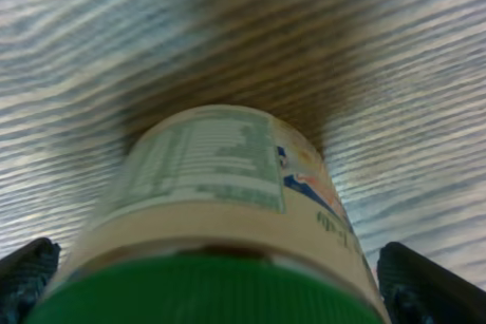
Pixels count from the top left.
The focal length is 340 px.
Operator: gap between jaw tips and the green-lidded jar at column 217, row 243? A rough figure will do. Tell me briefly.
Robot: The distance from the fingertips to the green-lidded jar at column 217, row 243 is 0.05 m.
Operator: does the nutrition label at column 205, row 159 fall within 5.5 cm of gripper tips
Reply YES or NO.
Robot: YES
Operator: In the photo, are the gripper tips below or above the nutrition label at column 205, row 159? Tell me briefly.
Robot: The gripper tips appear below the nutrition label at column 205, row 159 in the photo.
